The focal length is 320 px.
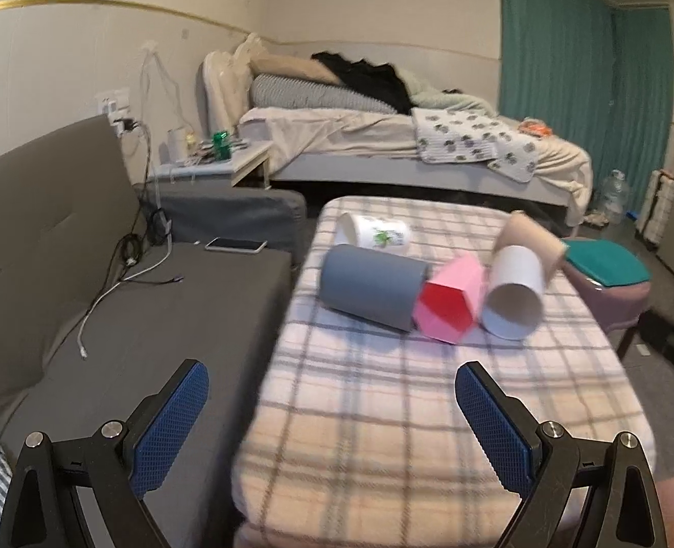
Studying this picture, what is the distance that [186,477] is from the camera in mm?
333

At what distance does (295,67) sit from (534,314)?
1797 mm

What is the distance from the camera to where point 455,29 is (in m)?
2.092

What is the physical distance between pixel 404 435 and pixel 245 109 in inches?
68.50

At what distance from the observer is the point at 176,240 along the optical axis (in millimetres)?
884

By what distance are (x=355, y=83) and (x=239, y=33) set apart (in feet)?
3.014

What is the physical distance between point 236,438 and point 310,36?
302.2 cm

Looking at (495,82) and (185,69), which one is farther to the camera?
(495,82)

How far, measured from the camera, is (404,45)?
2241mm

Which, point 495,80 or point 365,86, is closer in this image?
point 365,86

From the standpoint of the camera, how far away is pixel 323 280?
30.7 centimetres

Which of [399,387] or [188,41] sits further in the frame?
[188,41]

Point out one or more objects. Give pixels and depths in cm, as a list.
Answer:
- pink hexagonal cup (449, 300): 27.5 cm
- grey sofa (61, 294): 51.8 cm
- plaid-covered table (392, 417): 22.8 cm
- printed white cup (376, 232): 37.6 cm
- grey cup (372, 286): 28.8 cm
- phone (235, 245): 84.8 cm

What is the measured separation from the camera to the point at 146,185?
82.5cm

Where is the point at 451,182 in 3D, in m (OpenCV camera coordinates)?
(0.574, -0.454, 1.451)

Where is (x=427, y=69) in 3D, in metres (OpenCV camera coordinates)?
(0.837, -1.857, 2.343)

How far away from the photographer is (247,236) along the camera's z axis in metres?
0.867

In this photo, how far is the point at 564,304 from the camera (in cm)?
34.0
